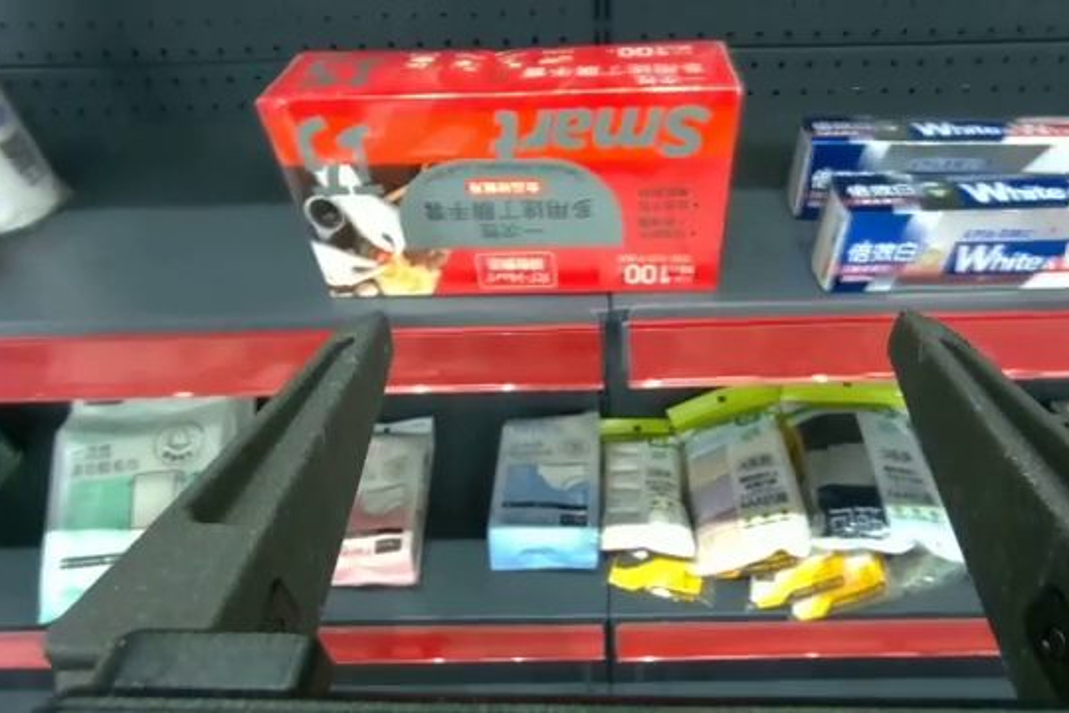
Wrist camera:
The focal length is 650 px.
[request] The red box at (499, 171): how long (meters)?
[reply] about 0.234 m
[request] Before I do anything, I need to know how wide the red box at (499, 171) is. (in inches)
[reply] about 5.2 in
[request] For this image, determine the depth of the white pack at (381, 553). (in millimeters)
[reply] about 690 mm
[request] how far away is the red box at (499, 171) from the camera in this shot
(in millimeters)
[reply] about 335 mm
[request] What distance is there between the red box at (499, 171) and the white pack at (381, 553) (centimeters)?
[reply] about 50.3 cm
